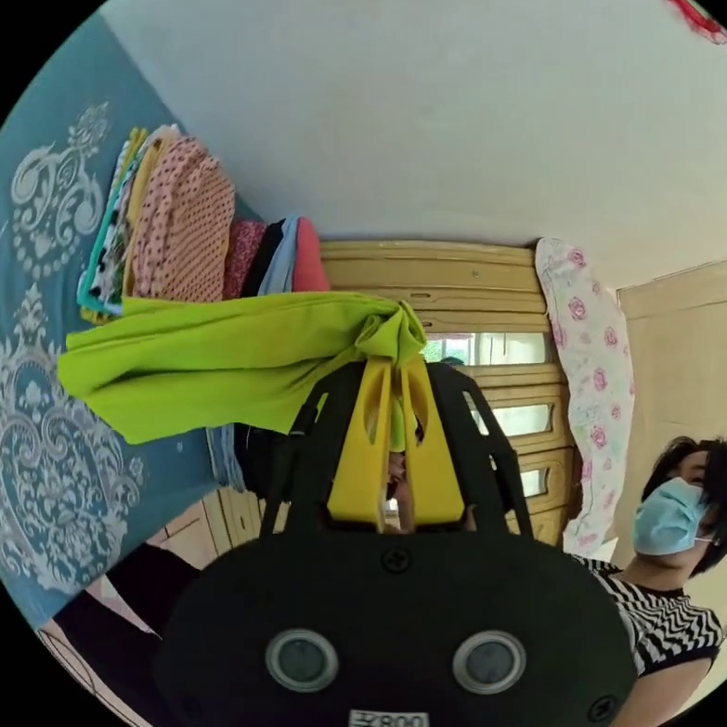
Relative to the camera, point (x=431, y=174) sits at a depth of 0.866m.
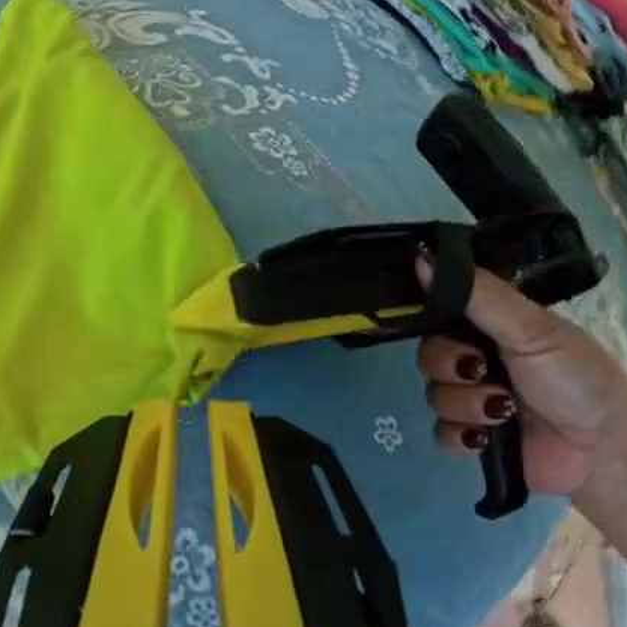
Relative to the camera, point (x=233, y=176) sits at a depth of 0.328m.
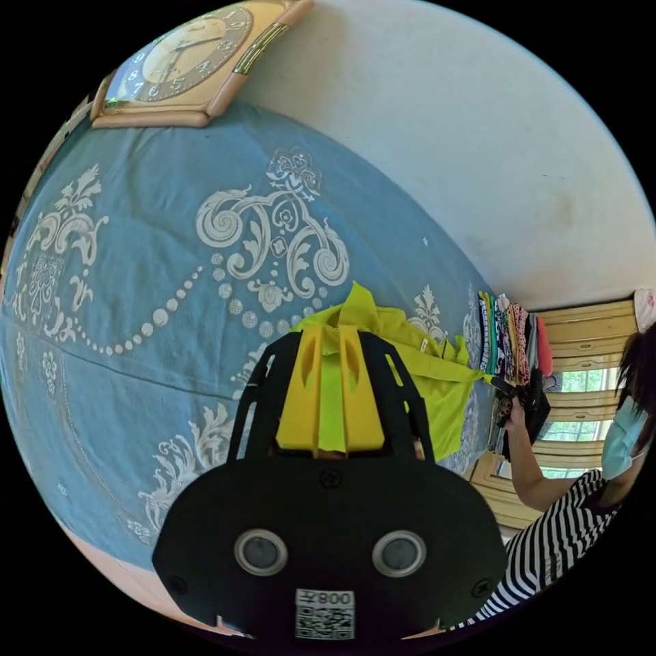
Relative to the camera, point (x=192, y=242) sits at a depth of 0.213m.
